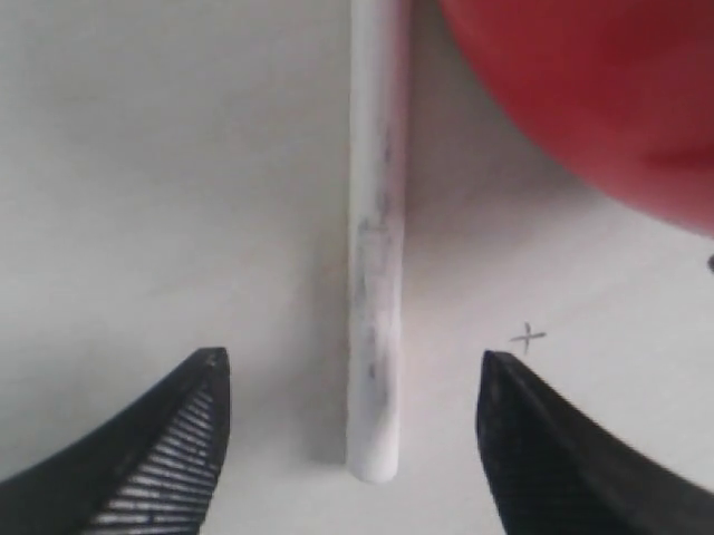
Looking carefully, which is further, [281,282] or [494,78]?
[281,282]

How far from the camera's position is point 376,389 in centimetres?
15.3

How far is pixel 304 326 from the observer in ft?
0.486

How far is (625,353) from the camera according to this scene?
154 mm

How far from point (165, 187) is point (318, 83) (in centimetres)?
4.6

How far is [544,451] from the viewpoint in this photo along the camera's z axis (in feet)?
0.279

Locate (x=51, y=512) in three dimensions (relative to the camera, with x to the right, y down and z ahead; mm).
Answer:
(-33, 30, 61)

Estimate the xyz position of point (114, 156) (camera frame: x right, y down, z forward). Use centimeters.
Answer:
(-5.9, -2.1, 13.6)

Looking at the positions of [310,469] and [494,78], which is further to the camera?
[310,469]

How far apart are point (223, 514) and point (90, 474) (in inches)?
4.03

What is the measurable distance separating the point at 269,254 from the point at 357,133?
3.9 cm

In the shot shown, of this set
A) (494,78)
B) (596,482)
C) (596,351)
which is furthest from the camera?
(596,351)

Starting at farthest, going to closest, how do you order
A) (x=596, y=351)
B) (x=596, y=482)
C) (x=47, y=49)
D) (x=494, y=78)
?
(x=596, y=351) → (x=47, y=49) → (x=494, y=78) → (x=596, y=482)

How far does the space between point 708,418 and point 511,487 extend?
9.6 cm

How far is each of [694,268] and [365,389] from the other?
9.5 centimetres

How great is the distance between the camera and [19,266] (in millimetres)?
141

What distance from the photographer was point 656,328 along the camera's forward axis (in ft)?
0.500

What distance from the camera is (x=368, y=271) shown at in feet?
0.476

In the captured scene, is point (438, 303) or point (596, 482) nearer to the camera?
point (596, 482)

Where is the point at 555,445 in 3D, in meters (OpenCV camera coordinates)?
(0.029, 0.030, 0.081)

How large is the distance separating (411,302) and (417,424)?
1.43 inches

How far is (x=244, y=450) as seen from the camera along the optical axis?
0.155 meters

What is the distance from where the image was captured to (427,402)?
155mm
